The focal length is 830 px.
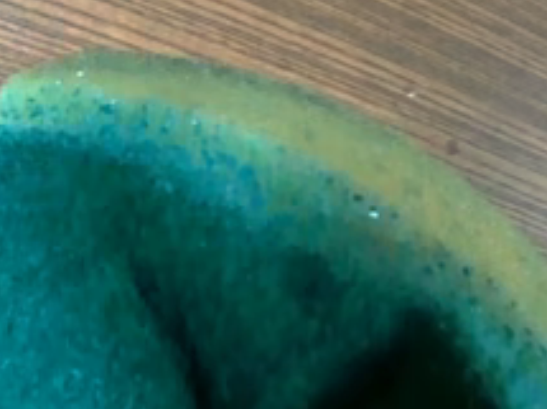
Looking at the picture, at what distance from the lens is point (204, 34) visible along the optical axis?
225 mm

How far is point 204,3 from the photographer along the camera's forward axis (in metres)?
0.22

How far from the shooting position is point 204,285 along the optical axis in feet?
0.25

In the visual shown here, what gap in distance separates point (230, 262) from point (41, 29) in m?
0.16

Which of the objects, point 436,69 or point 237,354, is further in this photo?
point 436,69

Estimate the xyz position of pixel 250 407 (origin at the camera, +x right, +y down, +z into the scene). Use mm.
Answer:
(-2, 19, 76)

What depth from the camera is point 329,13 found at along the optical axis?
0.23 m

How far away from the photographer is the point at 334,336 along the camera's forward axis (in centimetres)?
7.3

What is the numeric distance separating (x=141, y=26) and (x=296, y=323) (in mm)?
161

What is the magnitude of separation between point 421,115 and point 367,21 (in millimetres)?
32

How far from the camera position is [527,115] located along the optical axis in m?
0.26

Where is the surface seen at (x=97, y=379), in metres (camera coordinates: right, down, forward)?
(-0.017, 0.017, 0.077)

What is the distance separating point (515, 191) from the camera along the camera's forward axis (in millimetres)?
259

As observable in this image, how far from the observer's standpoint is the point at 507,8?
0.25m

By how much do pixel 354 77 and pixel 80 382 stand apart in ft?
0.57

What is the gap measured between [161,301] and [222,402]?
11mm

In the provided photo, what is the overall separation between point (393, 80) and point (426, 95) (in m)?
0.01

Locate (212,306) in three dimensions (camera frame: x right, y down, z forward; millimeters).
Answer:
(-6, 9, 76)

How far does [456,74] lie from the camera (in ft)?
0.81
